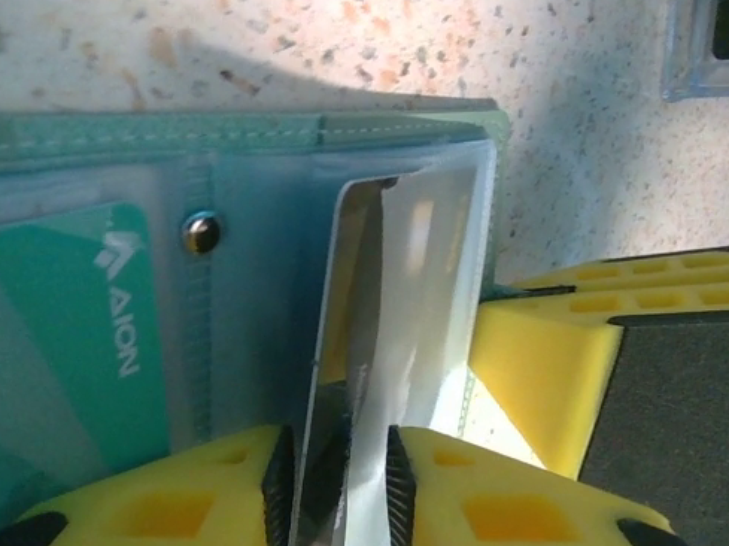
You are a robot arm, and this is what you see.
What left-right and up-down translation of the end effector aligns it with the dark card near (355,334), leaving depth alone?
Right 0.2 centimetres / up 1.5 centimetres
What left-right and up-down translation of the end effector aligns it with the card holder near (35,139), leaving depth alone?
[A] left 3.5 centimetres / up 5.4 centimetres [B] left 3.5 centimetres / down 5.4 centimetres [C] right 3.5 centimetres / down 5.4 centimetres [D] right 3.5 centimetres / up 5.4 centimetres
[A]
What left-right and up-down translation of the end effector aligns it with the teal card near (64,319), leaving depth alone?
[A] right 3.1 centimetres / down 3.5 centimetres [B] right 3.1 centimetres / up 3.5 centimetres [C] left 3.1 centimetres / down 3.5 centimetres [D] left 3.1 centimetres / up 3.5 centimetres
[D]
how far forward along the tool axis is the dark card near (355,334) relative to the finger tips
1.2 centimetres
